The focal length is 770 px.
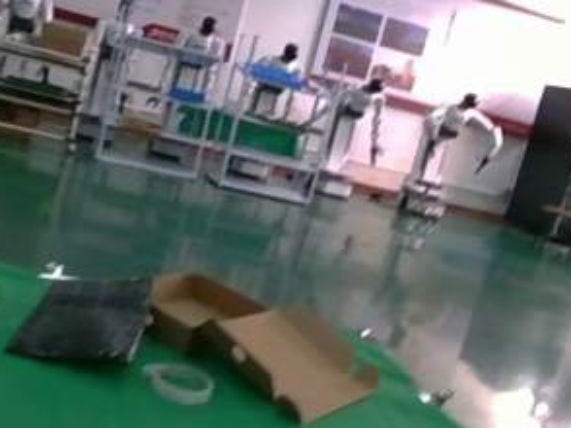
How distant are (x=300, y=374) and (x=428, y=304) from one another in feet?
13.688

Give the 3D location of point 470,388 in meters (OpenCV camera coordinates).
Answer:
(0.899, 0.847, 3.969)

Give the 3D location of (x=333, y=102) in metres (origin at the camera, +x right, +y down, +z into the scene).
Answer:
(0.490, -1.184, 8.106)

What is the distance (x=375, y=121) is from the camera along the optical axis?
28.651 ft

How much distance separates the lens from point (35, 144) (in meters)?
6.808

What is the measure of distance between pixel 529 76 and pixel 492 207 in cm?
170.3

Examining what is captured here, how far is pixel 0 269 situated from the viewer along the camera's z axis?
1.308 m

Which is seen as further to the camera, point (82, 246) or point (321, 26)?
point (321, 26)

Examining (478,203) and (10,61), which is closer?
(10,61)

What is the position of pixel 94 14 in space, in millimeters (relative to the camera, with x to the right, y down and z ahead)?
(-2144, -2238, 8261)

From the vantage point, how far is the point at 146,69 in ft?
25.493

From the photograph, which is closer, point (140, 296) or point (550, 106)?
point (140, 296)

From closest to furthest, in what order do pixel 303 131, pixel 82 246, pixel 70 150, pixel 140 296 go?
pixel 140 296
pixel 82 246
pixel 70 150
pixel 303 131

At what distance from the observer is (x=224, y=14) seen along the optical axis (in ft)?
28.574

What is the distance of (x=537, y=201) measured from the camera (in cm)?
934.7

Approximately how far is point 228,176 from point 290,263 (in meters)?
2.529

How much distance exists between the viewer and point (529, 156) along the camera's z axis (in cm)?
969.3

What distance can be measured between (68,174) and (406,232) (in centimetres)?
334.4

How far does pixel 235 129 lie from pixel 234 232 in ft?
6.252

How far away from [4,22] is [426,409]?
7.000m

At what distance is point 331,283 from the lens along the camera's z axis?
16.800 ft

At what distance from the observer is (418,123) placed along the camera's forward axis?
9.552m

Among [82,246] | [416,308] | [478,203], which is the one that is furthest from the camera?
[478,203]
